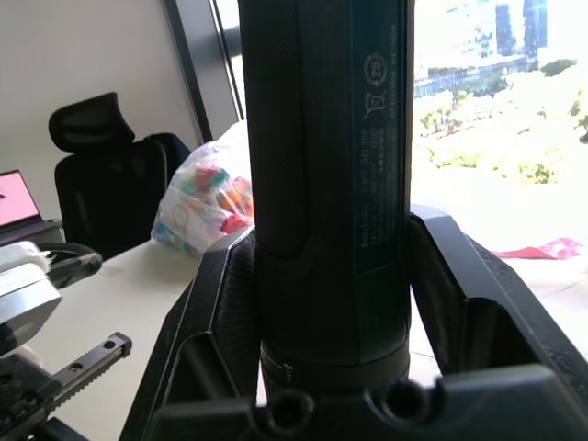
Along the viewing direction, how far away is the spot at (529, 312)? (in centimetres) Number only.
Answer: 5.7
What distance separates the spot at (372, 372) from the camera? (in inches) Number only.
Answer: 3.1
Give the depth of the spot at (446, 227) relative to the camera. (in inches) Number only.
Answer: 2.8
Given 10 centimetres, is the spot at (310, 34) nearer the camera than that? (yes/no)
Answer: yes
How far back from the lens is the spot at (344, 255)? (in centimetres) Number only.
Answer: 7.1
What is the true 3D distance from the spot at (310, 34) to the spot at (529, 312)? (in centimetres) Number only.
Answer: 5.9
